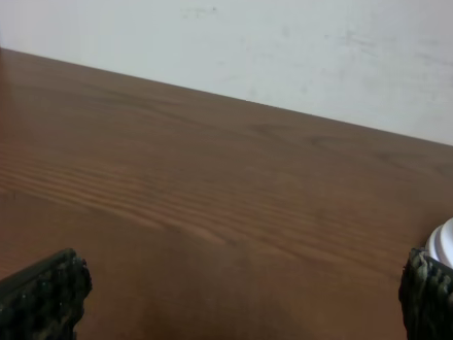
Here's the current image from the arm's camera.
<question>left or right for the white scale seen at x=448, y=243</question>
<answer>right</answer>
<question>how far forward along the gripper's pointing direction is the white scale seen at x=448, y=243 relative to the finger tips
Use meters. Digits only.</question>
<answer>0.175</answer>
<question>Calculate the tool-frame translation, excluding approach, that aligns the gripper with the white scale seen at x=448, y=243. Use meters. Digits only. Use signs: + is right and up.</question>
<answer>(0.189, -0.141)</answer>
